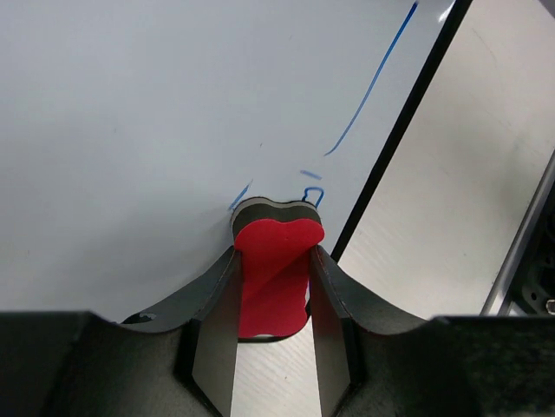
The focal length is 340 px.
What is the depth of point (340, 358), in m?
0.07
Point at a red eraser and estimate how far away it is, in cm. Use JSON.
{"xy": [274, 234], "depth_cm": 14.3}
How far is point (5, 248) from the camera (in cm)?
15.4
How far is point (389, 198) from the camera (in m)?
0.27
